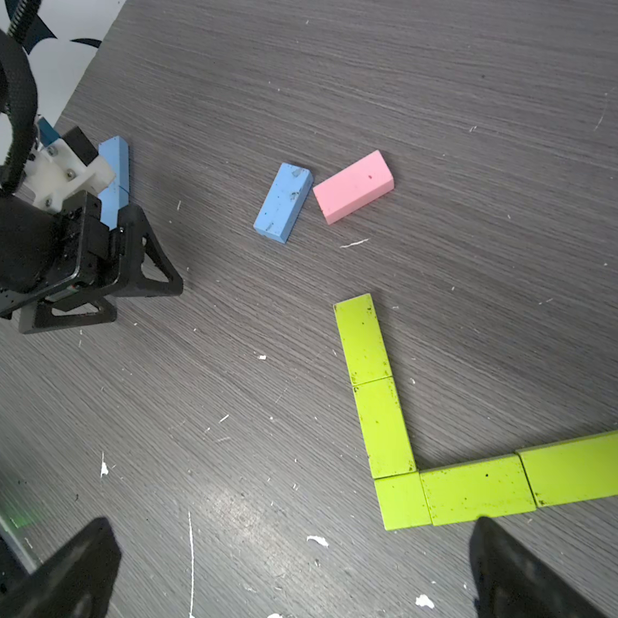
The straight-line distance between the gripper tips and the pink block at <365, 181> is 25.9 centimeters.
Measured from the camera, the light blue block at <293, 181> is 31.5 centimeters away.
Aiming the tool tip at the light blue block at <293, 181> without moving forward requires 1.0 centimeters left and 5.2 centimeters up.
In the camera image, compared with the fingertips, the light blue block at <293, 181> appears higher.
